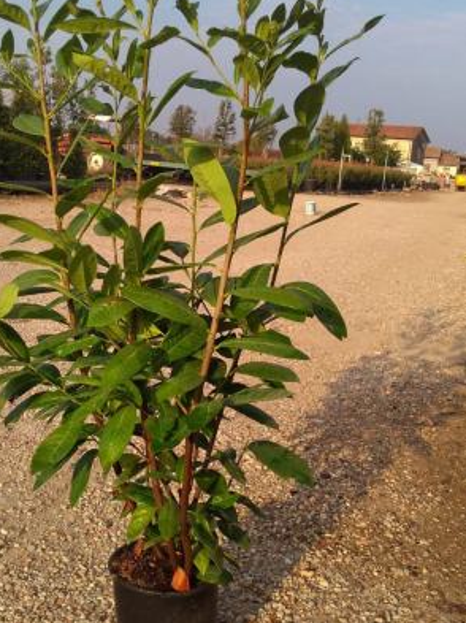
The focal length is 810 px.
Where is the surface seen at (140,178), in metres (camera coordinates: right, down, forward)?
(-0.26, -0.37, 2.26)

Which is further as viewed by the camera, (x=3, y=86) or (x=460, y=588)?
(x=460, y=588)

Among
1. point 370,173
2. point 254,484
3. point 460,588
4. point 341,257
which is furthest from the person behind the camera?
point 370,173

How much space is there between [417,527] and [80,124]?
103 inches

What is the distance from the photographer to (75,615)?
120 inches

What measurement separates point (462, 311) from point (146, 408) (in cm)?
862

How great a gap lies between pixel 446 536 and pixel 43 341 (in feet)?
8.23

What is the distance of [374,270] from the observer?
14118 millimetres

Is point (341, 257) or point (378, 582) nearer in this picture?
point (378, 582)

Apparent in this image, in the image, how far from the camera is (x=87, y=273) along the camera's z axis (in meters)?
2.15

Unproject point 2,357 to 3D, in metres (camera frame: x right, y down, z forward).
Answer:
(-0.65, 0.13, 2.24)

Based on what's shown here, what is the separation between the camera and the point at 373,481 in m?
4.55

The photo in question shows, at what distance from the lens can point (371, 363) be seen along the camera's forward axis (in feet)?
24.0

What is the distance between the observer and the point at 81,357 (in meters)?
2.32

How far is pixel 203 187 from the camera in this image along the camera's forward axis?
2.01 meters

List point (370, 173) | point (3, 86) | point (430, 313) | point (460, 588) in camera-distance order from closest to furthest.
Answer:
point (3, 86)
point (460, 588)
point (430, 313)
point (370, 173)

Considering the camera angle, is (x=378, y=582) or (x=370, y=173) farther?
(x=370, y=173)

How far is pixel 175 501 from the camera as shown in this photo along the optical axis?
7.88ft

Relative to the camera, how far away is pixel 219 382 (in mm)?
2249

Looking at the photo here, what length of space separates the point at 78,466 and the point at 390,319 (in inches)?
296

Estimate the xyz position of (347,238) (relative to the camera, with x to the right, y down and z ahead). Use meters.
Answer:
(2.83, -1.81, 20.04)

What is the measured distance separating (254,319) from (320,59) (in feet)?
2.29

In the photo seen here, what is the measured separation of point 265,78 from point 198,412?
2.78ft
